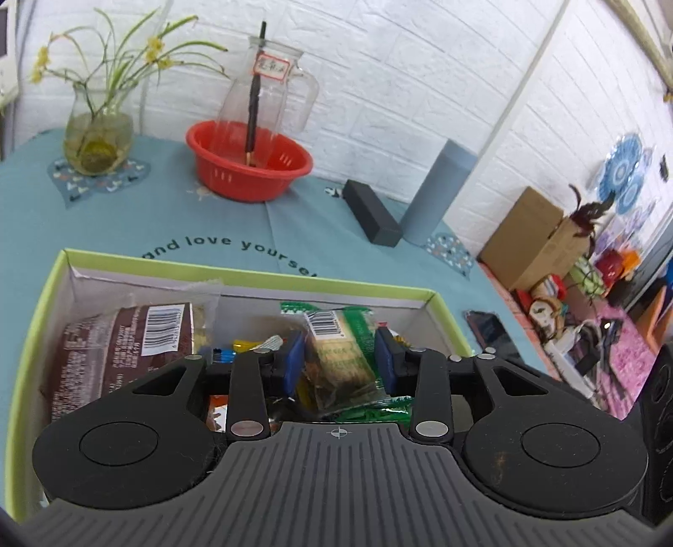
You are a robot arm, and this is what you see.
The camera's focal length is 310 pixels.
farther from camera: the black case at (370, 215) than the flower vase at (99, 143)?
Yes
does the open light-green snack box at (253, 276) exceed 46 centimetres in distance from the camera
No
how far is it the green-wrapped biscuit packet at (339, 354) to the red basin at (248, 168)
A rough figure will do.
Roughly 27 centimetres
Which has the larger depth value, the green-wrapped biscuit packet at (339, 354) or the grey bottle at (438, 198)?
The grey bottle
